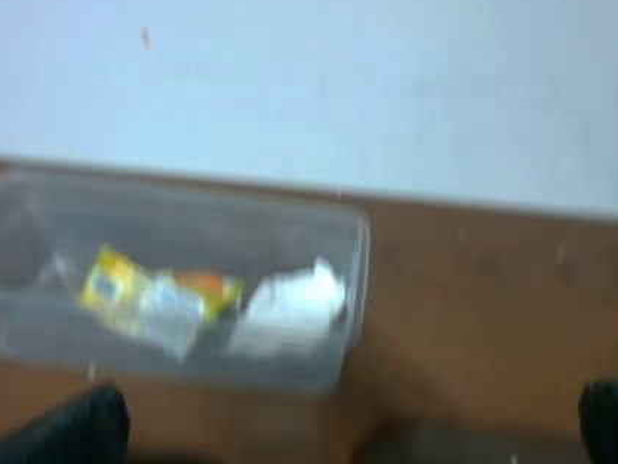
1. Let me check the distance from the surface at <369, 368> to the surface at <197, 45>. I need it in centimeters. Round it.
35 cm
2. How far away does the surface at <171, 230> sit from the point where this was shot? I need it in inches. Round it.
18 in
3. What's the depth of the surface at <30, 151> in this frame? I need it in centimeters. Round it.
60 cm
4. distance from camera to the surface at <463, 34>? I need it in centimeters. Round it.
45 cm
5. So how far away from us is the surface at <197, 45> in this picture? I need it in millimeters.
486 mm
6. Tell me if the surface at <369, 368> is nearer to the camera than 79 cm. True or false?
true
